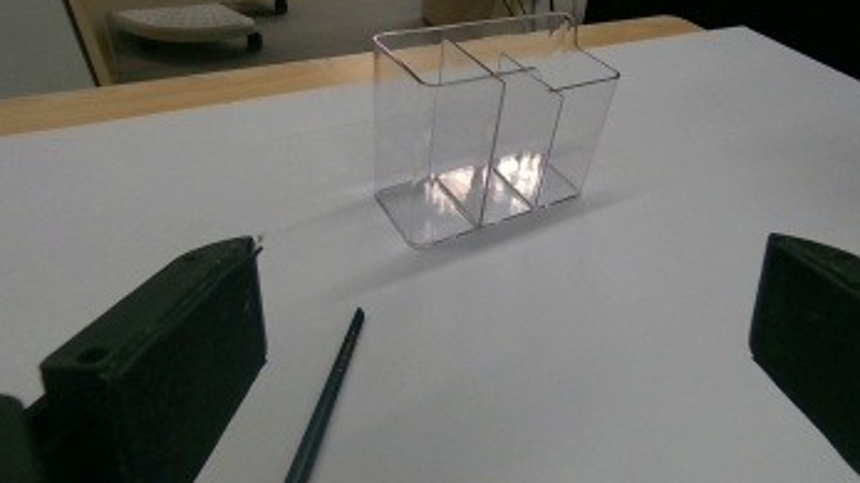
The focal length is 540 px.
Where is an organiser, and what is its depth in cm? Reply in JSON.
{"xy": [491, 90], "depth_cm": 25.4}
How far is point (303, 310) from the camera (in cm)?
26.3
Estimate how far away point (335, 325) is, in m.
0.26
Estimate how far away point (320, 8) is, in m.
2.14
